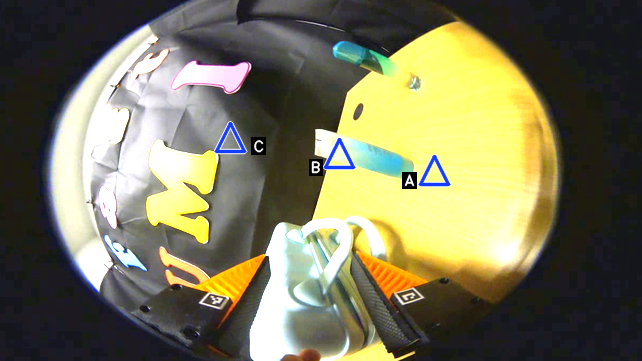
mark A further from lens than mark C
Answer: No.
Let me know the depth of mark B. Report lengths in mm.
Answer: 158
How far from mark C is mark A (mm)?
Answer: 507
